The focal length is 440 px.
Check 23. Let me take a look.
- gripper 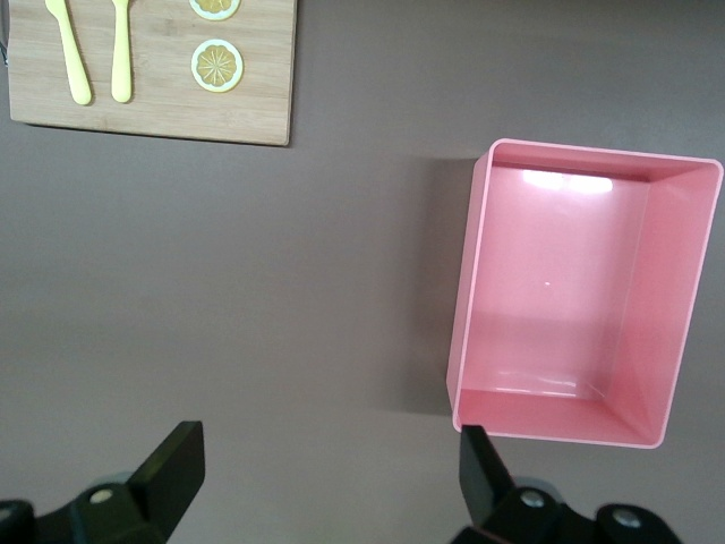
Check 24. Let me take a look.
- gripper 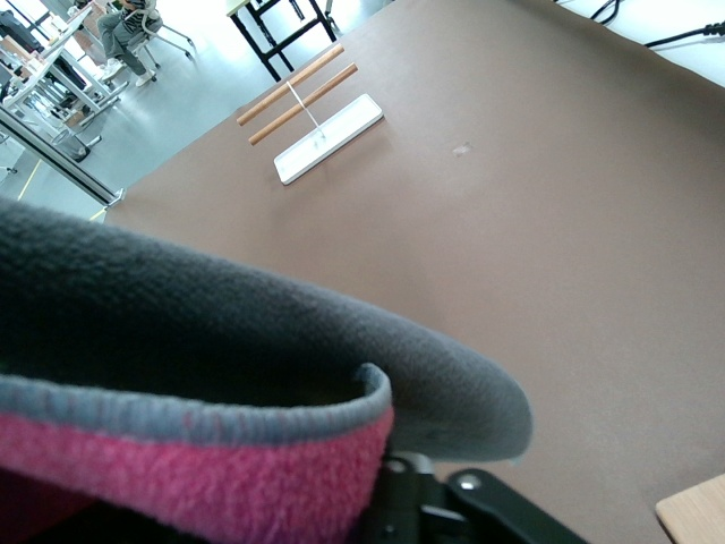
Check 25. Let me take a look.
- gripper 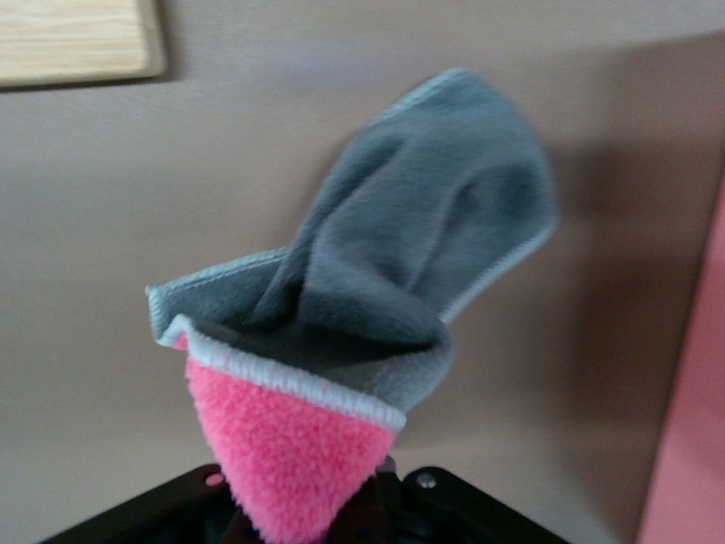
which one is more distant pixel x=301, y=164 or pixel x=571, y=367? Pixel x=571, y=367.
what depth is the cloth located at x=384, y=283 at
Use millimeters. About 172 millimetres.
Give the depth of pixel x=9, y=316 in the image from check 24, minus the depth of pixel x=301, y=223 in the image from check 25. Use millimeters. -105 millimetres.
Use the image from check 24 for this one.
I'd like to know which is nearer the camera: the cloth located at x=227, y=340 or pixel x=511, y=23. The cloth located at x=227, y=340.
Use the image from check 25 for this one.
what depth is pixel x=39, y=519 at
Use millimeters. About 251 millimetres.
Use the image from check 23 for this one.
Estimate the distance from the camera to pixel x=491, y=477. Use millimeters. About 115 millimetres.
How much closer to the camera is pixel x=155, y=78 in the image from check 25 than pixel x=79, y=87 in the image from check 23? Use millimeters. 337 millimetres.
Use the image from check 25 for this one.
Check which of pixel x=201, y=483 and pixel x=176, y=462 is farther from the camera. Pixel x=176, y=462.
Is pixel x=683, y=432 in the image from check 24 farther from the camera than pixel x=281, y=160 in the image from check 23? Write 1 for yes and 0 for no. 0
